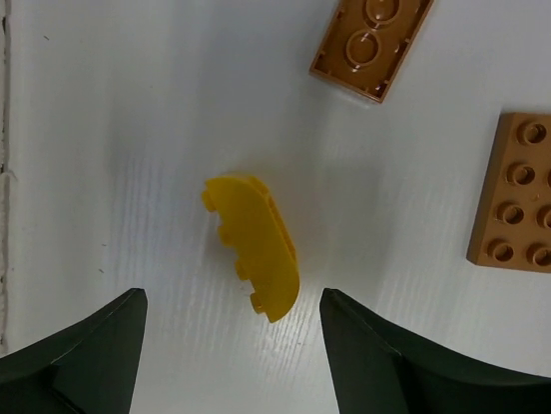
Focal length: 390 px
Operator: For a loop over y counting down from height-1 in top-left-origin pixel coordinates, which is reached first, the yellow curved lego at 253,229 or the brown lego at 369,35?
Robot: The yellow curved lego.
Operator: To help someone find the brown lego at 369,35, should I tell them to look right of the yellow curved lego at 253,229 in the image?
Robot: Yes.
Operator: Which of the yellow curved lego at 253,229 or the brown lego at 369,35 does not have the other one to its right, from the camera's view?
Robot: The brown lego.
